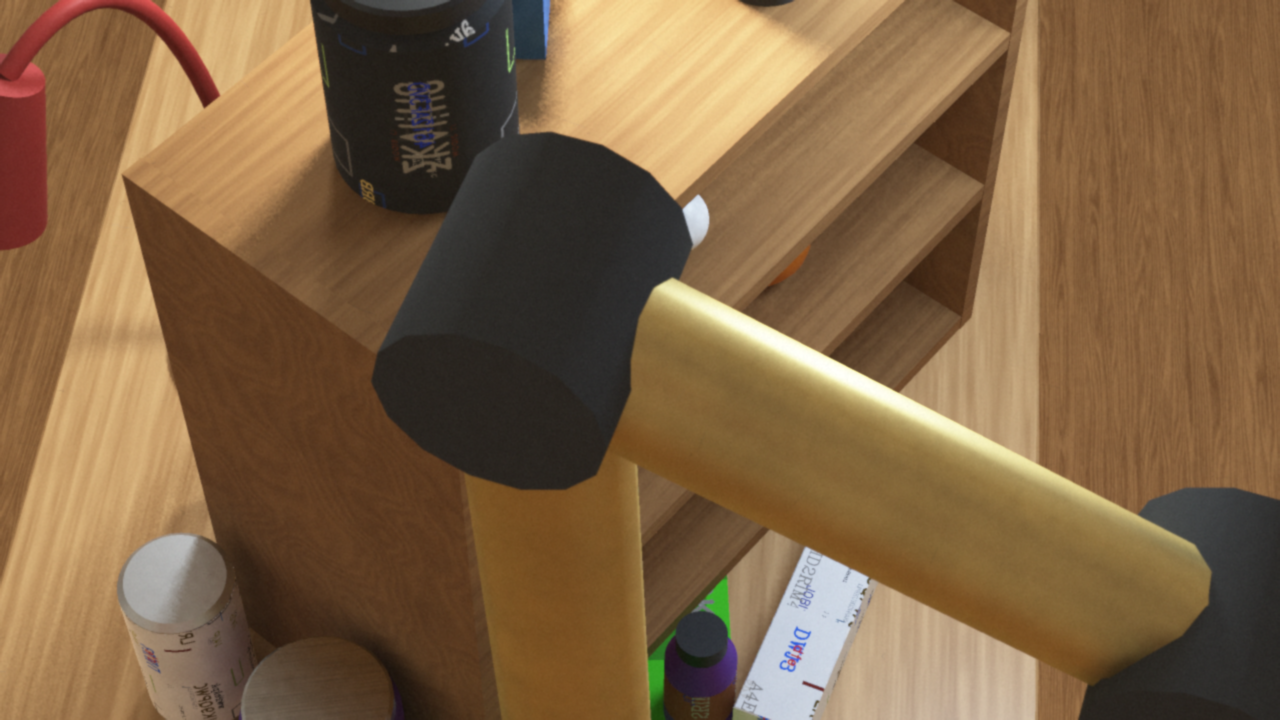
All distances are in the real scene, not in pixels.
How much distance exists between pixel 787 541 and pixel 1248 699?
25.30 inches

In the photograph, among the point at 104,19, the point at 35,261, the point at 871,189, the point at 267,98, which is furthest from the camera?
the point at 104,19

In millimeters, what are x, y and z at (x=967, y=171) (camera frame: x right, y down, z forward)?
(202, -116, 1549)

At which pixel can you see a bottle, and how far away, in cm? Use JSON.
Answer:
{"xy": [700, 670], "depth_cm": 143.0}

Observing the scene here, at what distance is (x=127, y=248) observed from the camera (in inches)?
67.19

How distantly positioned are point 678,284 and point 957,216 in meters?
0.645

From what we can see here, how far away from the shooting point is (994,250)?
5.597ft

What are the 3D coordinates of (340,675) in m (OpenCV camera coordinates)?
(-0.163, 0.172, 1.366)

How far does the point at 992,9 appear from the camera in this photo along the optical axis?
1.434m

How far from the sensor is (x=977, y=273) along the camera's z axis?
5.350ft

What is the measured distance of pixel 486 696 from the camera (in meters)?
1.339

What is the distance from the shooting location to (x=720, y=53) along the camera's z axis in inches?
49.01

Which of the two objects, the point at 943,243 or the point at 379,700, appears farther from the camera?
the point at 943,243

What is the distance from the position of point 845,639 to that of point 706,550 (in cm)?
11.4

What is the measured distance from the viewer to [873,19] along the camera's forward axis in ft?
4.150

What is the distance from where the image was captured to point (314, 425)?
124.3 centimetres

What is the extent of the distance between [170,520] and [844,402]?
2.481ft

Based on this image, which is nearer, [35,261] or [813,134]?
[813,134]
